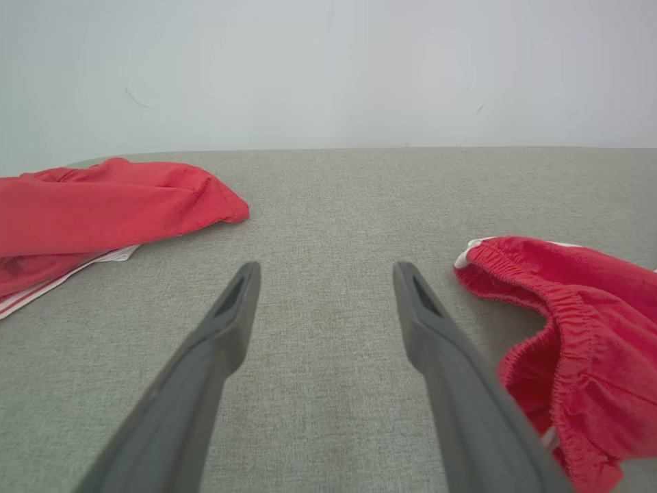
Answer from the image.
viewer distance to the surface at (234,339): 0.082 m
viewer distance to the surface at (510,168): 0.381 m
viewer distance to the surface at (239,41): 0.467 m
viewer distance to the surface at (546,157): 0.416 m
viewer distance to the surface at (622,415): 0.155 m
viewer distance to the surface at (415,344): 0.086 m
